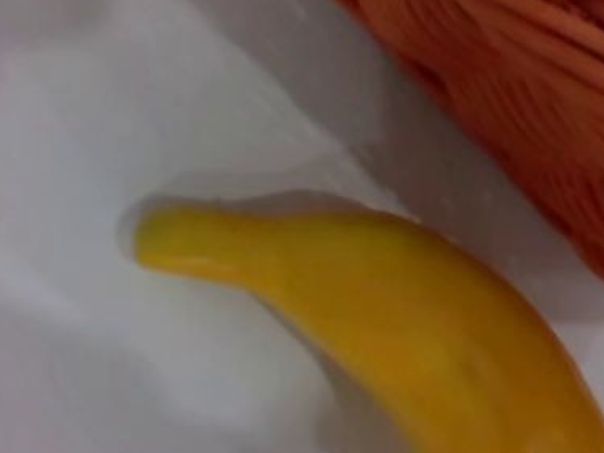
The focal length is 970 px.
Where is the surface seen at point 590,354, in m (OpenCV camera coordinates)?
(0.068, 0.030, 0.229)

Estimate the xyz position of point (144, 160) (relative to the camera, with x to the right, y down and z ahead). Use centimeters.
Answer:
(-3.3, -1.4, 20.2)

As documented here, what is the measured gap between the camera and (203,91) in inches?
8.09

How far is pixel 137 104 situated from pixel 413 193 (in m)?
0.064

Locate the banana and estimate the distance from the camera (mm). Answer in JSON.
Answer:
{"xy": [462, 366], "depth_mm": 181}

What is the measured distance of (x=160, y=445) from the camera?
0.203 meters

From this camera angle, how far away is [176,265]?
19.7 centimetres

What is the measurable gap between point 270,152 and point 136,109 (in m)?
0.029

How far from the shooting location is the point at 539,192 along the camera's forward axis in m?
0.194

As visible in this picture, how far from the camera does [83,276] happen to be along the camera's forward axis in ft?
0.653

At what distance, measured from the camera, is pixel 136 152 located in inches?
7.93

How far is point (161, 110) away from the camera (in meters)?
0.203

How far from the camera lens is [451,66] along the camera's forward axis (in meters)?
0.175

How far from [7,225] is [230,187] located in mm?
45
